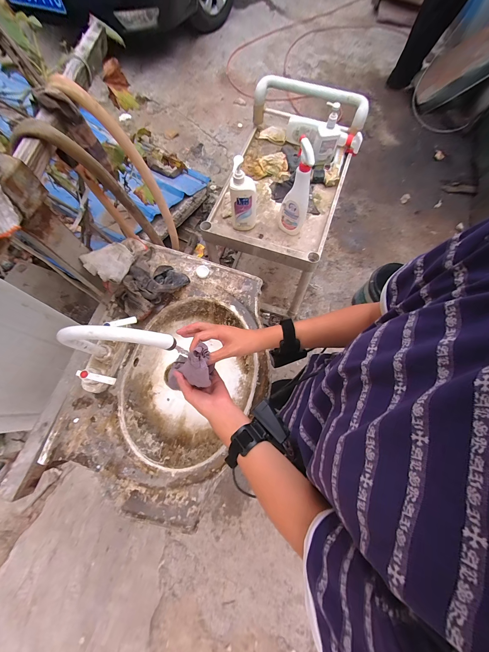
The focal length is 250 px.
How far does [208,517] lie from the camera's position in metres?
1.158

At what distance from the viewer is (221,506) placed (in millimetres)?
1168

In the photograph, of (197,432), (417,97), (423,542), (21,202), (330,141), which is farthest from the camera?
(417,97)

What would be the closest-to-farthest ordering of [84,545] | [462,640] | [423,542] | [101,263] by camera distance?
1. [462,640]
2. [423,542]
3. [101,263]
4. [84,545]

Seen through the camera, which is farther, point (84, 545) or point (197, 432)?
point (84, 545)

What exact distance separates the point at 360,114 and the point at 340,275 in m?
0.767

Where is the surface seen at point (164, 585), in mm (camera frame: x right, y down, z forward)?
(-350, 1140, 1082)

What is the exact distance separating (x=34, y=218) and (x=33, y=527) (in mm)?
1428

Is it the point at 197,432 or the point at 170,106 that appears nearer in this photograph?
the point at 197,432

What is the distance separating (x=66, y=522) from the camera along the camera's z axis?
1069 mm

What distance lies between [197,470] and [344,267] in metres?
1.390

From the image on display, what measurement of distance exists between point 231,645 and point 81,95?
1.874 metres

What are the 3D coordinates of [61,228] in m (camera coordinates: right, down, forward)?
(-0.341, -0.181, 0.458)

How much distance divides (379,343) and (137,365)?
0.542 metres

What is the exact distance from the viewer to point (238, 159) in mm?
686

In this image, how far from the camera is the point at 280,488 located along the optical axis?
1.102 feet

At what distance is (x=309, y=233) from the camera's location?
2.977 ft

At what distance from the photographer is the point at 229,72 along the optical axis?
76.53 inches

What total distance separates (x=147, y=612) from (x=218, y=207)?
1.718 metres

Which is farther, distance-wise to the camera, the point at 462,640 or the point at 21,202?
the point at 21,202

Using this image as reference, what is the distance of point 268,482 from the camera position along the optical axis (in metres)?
0.346

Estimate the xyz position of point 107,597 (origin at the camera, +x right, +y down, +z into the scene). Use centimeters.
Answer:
(-55.8, 110.4, 100.1)

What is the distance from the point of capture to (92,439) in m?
0.522
